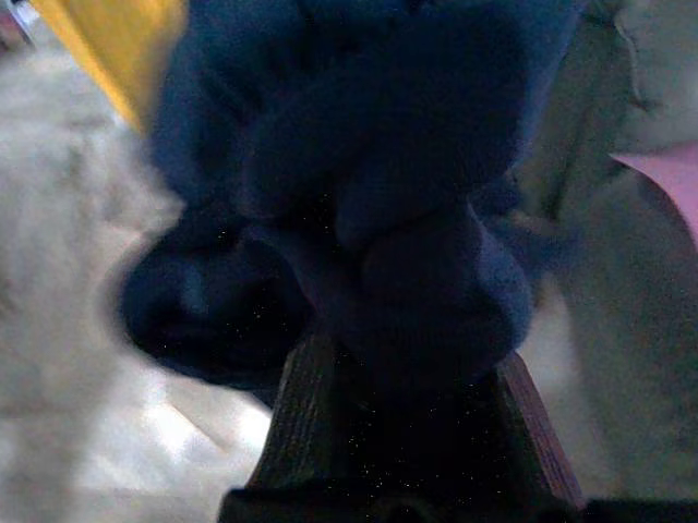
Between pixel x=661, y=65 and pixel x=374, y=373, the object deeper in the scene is pixel x=661, y=65.
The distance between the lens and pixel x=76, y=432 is 0.830 metres.
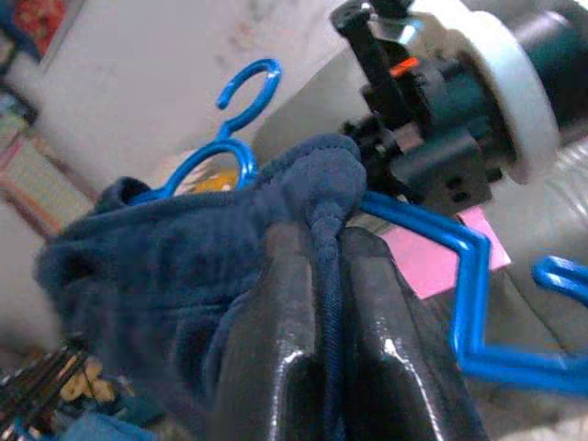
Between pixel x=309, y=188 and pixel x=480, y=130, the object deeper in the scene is pixel x=480, y=130.
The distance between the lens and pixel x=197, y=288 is 0.124 metres.
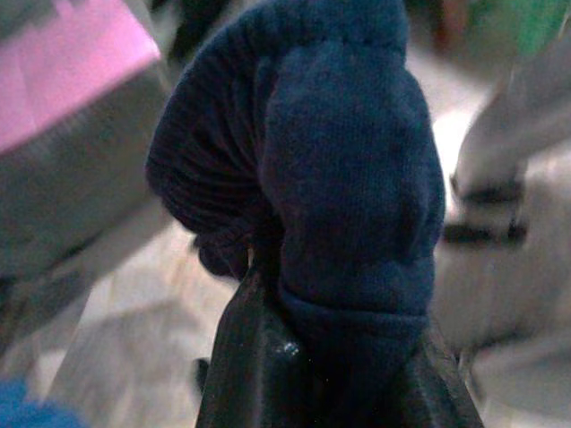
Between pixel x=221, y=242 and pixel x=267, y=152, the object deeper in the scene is pixel x=221, y=242.
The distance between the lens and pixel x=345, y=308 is 0.058 metres.
